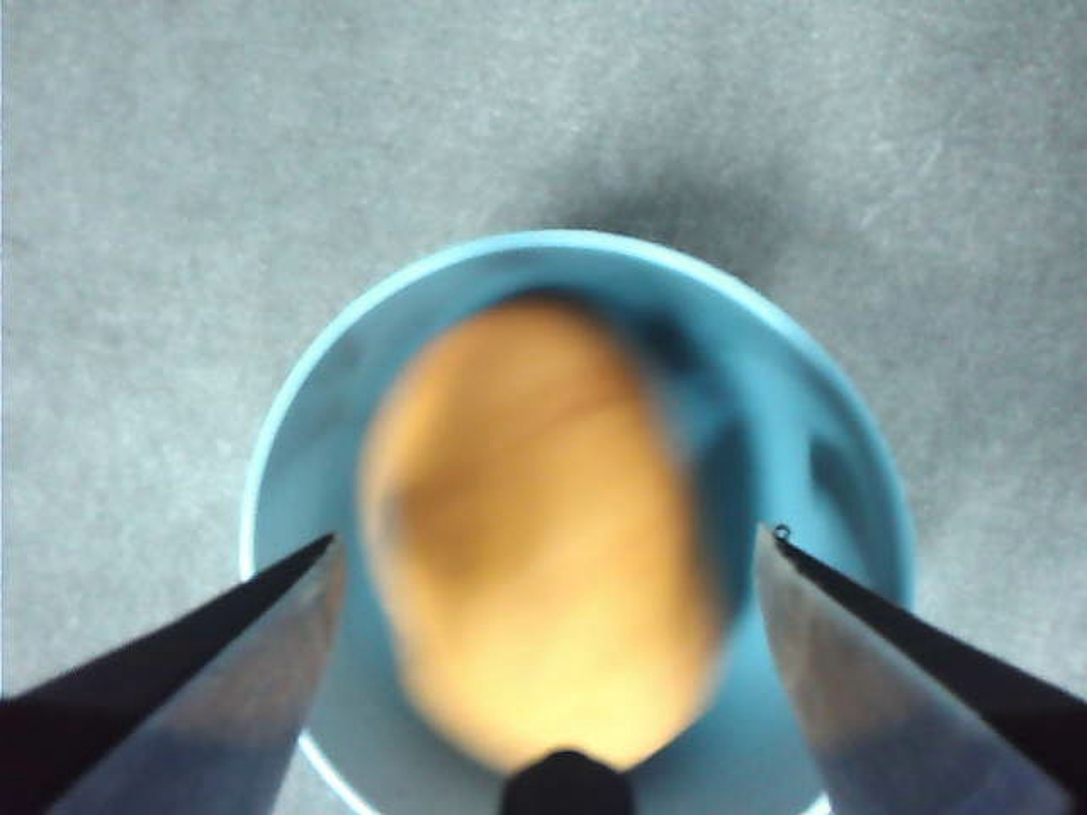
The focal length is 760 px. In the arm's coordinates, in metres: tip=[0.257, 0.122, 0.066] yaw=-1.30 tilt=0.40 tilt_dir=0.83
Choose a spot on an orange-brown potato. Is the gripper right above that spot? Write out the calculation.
Orange-brown potato: pixel (535, 535)
Going straight down, the gripper lands at: (556, 552)
Gap right in the image ≈ -0.003 m
Gap up in the image ≈ 0.003 m
Image right, in the arm's axes = (cos(yaw), sin(yaw)) = (cos(-1.30), sin(-1.30)) = (0.267, -0.964)
Image up, in the arm's axes = (-sin(yaw), cos(yaw)) = (0.964, 0.267)
Move = gap right * image right + gap up * image up = -0.003 * (0.267, -0.964) + 0.003 * (0.964, 0.267) = (0.002, 0.004) m
Target = tip + move = (0.257, 0.122) + (0.002, 0.004) = (0.259, 0.126) m
Distance to move = sqrt(0.002^2 + 0.004^2) = 0.004 m
Lined up (within 0.02 m)? 0.004 < 0.02, so yes
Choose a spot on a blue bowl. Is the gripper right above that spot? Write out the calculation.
Blue bowl: pixel (816, 442)
Going straight down, the gripper lands at: (556, 552)
Gap right in the image ≈ 0.045 m
Gap up in the image ≈ 0.019 m
Image right, in the arm's axes = (cos(yaw), sin(yaw)) = (cos(-1.30), sin(-1.30)) = (0.267, -0.964)
Image up, in the arm's axes = (-sin(yaw), cos(yaw)) = (0.964, 0.267)
Move = gap right * image right + gap up * image up = 0.045 * (0.267, -0.964) + 0.019 * (0.964, 0.267) = (0.030, -0.038) m
Target = tip + move = (0.257, 0.122) + (0.030, -0.038) = (0.287, 0.084) m
Distance to move = sqrt(0.030^2 + (-0.038)^2) = 0.048 m
Lined up (within 0.02 m)? 0.048 >= 0.02, so no
